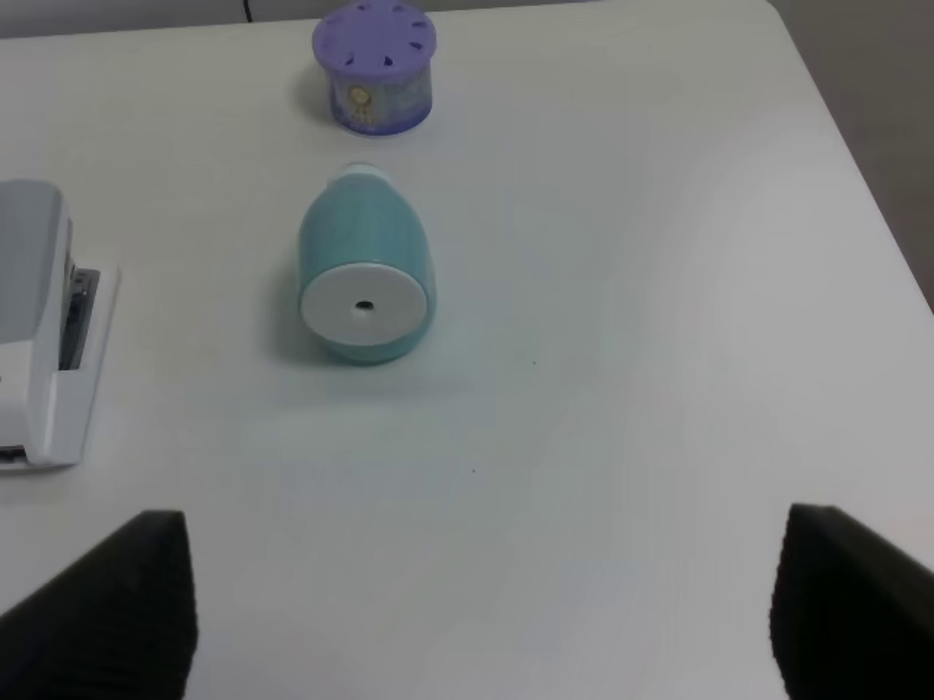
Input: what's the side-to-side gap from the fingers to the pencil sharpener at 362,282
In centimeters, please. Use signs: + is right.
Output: -4.9
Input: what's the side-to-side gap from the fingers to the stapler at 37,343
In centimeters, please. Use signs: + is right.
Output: -19.3
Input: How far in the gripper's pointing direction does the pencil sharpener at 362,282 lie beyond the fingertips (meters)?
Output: 0.278
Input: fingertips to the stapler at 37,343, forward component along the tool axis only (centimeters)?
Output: 26.8
